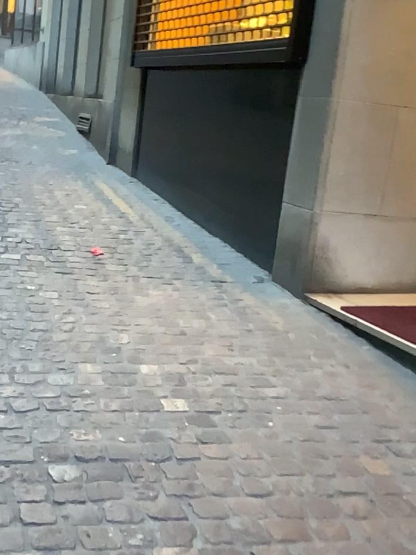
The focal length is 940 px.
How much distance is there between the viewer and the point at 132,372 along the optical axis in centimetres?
315

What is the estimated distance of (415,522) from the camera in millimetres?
2386

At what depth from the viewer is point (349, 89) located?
428 centimetres

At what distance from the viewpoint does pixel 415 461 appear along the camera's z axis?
2742mm

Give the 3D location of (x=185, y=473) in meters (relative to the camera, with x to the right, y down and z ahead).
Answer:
(-0.06, 0.52, 2.48)

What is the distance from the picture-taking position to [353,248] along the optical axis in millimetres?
4429

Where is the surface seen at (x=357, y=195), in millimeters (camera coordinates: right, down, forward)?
(692, -377, 4386)

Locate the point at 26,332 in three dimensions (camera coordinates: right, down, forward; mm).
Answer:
(-664, 202, 3388)

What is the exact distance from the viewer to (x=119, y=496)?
232 centimetres

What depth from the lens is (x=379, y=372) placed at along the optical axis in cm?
344

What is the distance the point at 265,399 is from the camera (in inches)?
121

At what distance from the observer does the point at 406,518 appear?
7.88 feet
